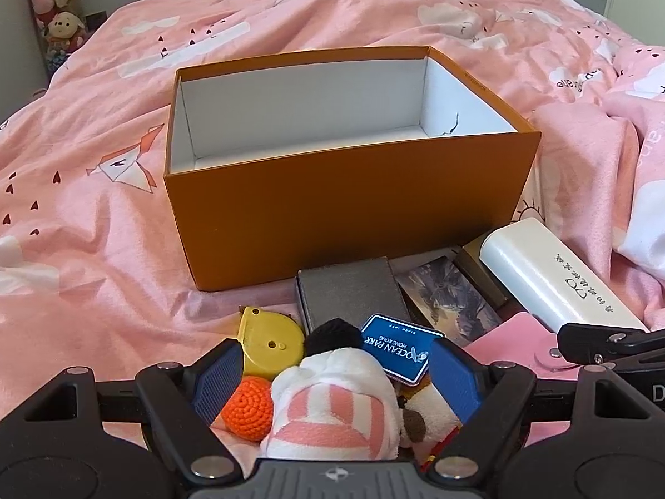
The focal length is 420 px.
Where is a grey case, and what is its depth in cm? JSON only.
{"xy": [354, 291], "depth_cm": 30.1}
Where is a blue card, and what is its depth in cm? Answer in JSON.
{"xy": [400, 346], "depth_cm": 25.4}
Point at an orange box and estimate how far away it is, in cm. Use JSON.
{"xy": [301, 160], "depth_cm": 26.9}
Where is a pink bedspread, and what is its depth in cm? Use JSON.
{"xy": [45, 263], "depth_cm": 31.5}
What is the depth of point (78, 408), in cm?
7.0
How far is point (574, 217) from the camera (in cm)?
36.2
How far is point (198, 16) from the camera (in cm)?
80.2
